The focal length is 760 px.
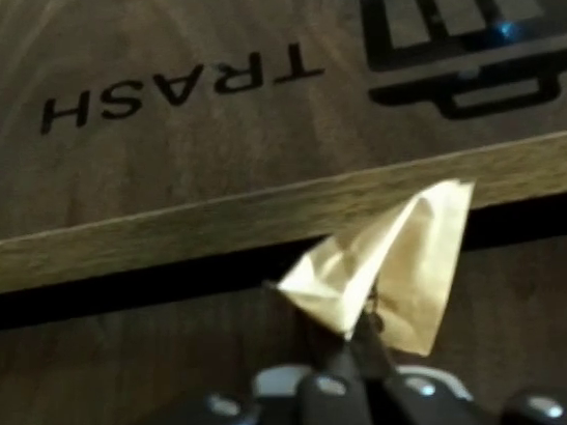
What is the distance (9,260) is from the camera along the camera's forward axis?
194mm

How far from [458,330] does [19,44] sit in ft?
0.569

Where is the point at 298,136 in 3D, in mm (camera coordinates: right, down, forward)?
(3, -19, 198)

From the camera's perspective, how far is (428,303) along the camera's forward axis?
15.6 centimetres

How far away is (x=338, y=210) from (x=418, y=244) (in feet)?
0.132

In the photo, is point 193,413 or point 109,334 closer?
point 193,413

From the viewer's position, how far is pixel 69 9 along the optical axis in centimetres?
26.5

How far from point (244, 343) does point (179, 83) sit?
0.081 metres

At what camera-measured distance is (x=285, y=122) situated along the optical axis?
202 millimetres

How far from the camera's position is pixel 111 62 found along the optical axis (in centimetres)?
23.7

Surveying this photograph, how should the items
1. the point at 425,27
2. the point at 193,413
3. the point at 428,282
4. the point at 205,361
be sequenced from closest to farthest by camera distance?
1. the point at 193,413
2. the point at 428,282
3. the point at 205,361
4. the point at 425,27

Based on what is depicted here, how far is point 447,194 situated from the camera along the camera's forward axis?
0.508 feet

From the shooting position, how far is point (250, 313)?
0.195 m

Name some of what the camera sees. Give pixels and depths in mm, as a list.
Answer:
- tissue (412, 261): 156 mm

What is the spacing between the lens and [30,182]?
0.204m

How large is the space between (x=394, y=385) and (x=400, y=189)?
0.071 meters

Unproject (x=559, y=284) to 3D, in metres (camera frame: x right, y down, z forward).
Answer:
(0.061, 0.017, 0.178)

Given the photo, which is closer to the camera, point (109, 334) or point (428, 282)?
point (428, 282)
